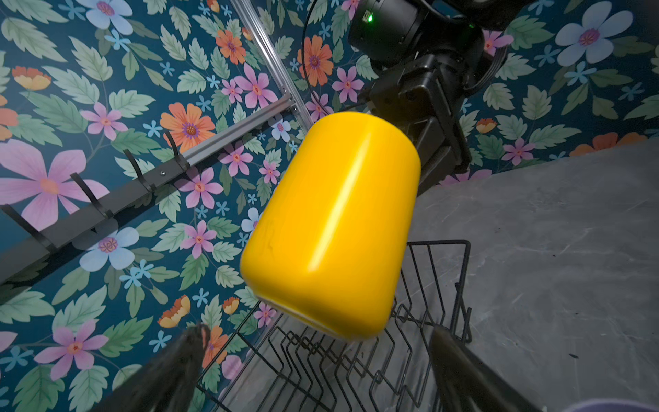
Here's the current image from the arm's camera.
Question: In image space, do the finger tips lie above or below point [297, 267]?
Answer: below

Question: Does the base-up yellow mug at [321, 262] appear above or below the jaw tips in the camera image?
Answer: above

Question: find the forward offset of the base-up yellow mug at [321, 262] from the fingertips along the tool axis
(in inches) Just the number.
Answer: 0.5

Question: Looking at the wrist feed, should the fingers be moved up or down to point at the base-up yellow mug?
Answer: up

